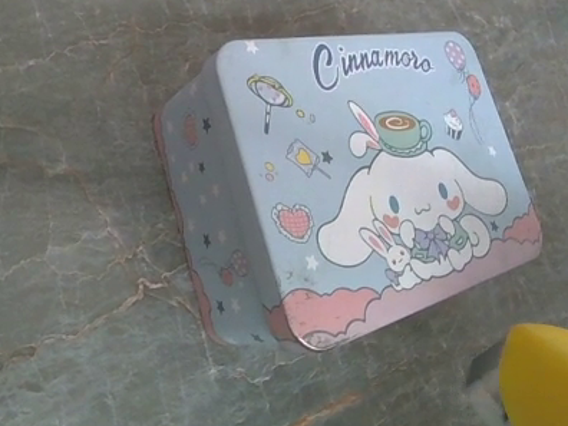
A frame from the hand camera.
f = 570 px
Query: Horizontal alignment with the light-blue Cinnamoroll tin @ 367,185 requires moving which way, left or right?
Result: Right.
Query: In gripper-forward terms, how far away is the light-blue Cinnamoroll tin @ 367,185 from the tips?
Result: Approx. 146mm.
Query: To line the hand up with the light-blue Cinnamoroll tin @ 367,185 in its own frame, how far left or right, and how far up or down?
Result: Right 63mm, down 53mm.
